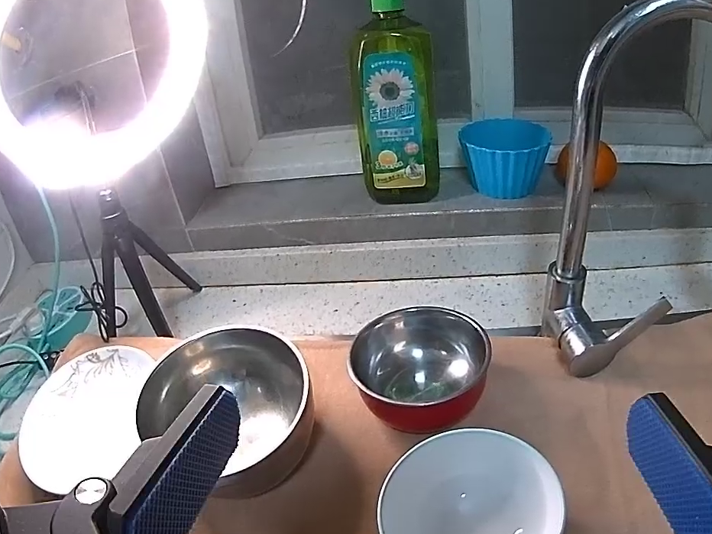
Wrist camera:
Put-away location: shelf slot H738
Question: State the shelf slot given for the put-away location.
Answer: Shelf slot H738

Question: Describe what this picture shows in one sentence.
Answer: Several bowls and a plate sit on a brown surface beside a metal faucet, with a lit ring light on the left and a few items on a ledge behind.

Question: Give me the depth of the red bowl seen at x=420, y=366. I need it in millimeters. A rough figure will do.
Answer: That's 385 mm.

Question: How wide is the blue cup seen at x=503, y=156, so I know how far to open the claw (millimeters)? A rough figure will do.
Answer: Approximately 95 mm.

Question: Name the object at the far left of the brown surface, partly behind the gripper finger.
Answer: It is a white plate with a leafy pattern.

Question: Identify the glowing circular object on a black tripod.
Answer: It is a ring light.

